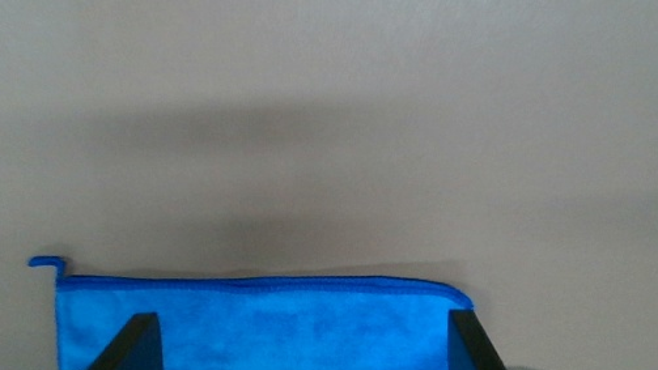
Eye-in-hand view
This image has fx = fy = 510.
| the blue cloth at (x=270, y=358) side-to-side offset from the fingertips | left 1.4 inches |
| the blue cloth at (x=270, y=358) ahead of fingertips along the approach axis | 7.2 inches |
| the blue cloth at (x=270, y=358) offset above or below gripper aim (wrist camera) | down 4.7 inches |
